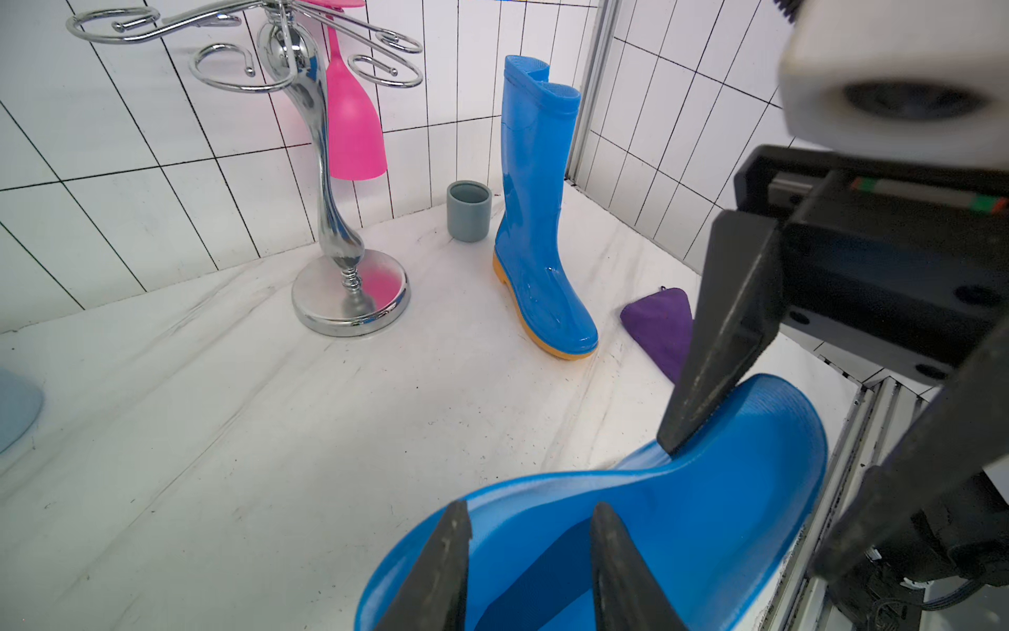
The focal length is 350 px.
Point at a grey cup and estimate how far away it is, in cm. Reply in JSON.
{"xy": [469, 211], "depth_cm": 56.5}
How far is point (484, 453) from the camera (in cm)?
37.9
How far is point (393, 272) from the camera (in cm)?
50.1
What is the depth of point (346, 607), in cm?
28.3
